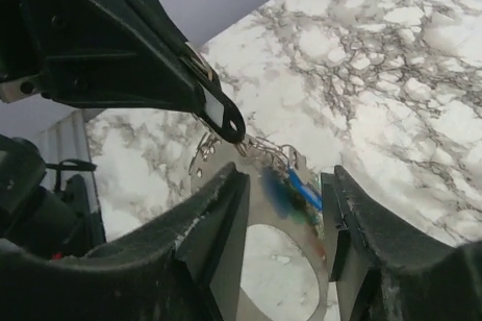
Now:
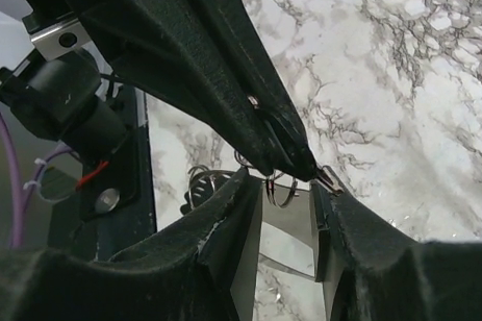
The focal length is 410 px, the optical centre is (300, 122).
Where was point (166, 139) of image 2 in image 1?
[120, 219]
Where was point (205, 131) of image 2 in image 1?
[159, 202]
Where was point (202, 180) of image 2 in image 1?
hidden
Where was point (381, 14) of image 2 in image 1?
[309, 66]
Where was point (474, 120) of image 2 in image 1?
[405, 136]
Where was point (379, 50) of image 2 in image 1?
[312, 96]
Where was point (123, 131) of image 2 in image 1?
[74, 219]
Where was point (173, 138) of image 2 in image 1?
[127, 216]
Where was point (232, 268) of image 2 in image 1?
on the gripper
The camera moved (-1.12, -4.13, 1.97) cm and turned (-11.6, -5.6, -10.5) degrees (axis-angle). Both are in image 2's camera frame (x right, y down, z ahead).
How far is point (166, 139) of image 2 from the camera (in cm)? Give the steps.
Match in image 1: (120, 219)
Lens distortion: small
Without the rotation = (120, 219) rotated by (11.6, 5.6, 10.5) degrees = (162, 104)
Disparity in y = 104 - 139 = -35 px
Pixels from centre = 104 - 122 = -18 px
Depth = (focal length × move down - pixels from centre × move ahead) / disparity = (410 × (-4.13) - (-18) × 1.97) / (-35) = (-1693.3 - (-35.46)) / (-35) = -1657.84 / (-35) = 47.4 cm
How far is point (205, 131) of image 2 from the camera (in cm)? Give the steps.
Match in image 1: (159, 202)
Lens distortion: small
Without the rotation = (159, 202) rotated by (11.6, 5.6, 10.5) degrees = (200, 95)
Disparity in y = 95 - 131 = -36 px
Pixels from centre = 95 - 122 = -27 px
Depth = (focal length × move down - pixels from centre × move ahead) / disparity = (410 × (-4.13) - (-27) × 1.97) / (-36) = (-1693.3 - (-53.19)) / (-36) = -1640.11 / (-36) = 45.6 cm
